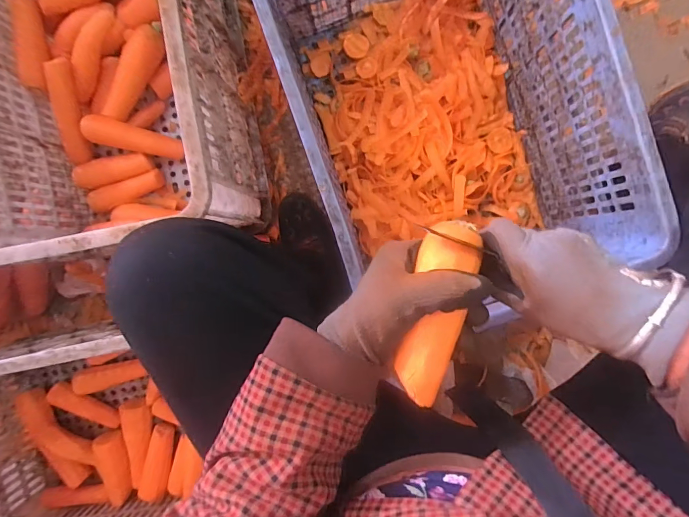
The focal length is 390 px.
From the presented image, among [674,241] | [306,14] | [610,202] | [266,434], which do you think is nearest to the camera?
[266,434]

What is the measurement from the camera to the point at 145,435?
2.193 ft

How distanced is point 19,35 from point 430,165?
0.661 m

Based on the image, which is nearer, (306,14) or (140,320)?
(140,320)

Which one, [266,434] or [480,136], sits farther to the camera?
[480,136]

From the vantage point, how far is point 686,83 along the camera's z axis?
0.618 metres

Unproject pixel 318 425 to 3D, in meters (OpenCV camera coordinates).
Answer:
(-0.018, 0.121, 0.280)

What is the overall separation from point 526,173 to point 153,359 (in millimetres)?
607

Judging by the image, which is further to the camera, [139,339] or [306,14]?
[306,14]

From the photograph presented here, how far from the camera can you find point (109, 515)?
26.42 inches

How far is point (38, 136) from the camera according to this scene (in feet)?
1.983

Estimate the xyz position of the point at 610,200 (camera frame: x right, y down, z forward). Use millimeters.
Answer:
(326, -71, 478)

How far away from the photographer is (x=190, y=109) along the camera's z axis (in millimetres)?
413

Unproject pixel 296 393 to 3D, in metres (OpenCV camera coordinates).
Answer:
(-0.035, 0.097, 0.280)

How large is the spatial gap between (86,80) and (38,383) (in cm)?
54.3

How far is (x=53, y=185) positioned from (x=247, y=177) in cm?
31.4

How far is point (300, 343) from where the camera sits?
28.7 cm

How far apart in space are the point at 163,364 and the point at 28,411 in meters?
0.600

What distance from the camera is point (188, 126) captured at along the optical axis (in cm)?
40.8

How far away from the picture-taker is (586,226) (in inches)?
21.35

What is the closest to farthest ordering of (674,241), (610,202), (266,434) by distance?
1. (266,434)
2. (674,241)
3. (610,202)

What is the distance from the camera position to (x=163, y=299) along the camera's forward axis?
293 mm

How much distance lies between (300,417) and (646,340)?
0.759 feet
